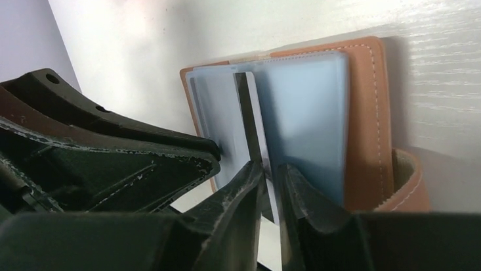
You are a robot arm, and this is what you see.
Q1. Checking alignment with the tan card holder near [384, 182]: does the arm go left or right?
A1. right

